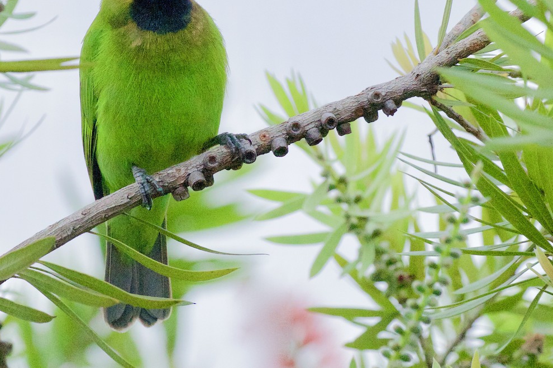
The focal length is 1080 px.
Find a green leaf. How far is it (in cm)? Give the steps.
Pixel: (113, 289)
Edge pixels: (41, 262), (190, 302)
Apparent size = √((190 - 41)² + (302 - 262)²) = 154 px
True size ≈ 6.7 cm
Depth = focal length · true size / apparent size = 1080 · 6.7 / 154 = 47.0 cm
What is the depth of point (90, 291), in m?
0.47
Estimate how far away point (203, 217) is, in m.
0.62
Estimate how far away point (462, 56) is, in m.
0.49
